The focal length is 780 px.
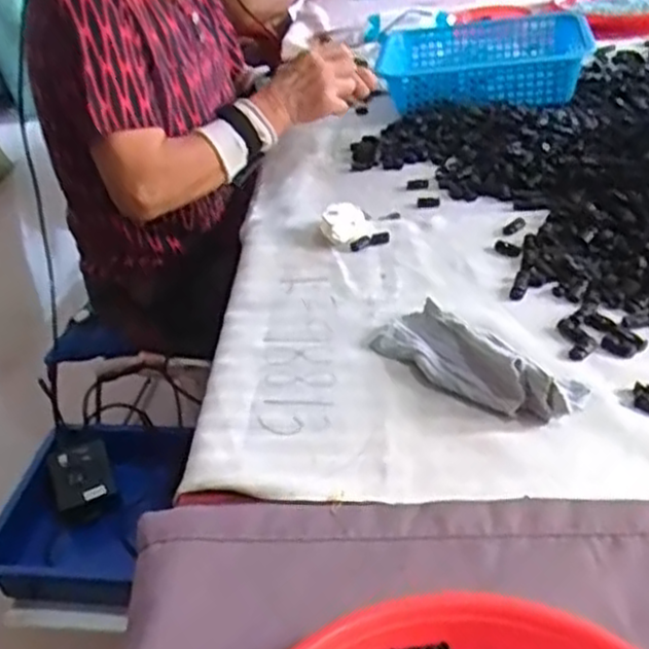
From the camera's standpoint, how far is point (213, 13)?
1.090 m

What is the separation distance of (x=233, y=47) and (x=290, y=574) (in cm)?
86.8

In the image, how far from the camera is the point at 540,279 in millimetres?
762

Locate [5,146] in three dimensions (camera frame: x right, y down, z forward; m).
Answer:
(-1.037, -0.579, 2.514)

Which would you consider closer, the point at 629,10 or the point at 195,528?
the point at 195,528

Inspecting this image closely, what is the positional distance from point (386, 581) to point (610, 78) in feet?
3.034

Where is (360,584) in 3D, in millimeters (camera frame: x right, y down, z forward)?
(22, 163, 490)

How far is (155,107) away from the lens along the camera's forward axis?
0.905m

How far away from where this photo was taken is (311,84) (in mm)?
937

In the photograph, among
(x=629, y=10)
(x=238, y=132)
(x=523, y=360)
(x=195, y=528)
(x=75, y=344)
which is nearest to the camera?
(x=195, y=528)

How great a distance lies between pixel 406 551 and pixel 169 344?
2.422 feet

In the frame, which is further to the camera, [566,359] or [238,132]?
[238,132]

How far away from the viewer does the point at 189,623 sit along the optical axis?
470 millimetres

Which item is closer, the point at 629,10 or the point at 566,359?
the point at 566,359

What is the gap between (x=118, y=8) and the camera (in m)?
0.863

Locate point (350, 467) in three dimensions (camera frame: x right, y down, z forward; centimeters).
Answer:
(1.9, 10.5, 57.8)

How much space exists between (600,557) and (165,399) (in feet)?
3.576

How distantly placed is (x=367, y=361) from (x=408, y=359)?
0.036 metres

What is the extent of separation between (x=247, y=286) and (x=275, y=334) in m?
0.081

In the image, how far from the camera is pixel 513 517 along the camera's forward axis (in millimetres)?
517

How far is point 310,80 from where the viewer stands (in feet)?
3.059

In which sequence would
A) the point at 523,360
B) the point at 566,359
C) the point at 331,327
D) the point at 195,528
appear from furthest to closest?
the point at 331,327, the point at 566,359, the point at 523,360, the point at 195,528

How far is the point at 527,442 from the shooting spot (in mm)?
588
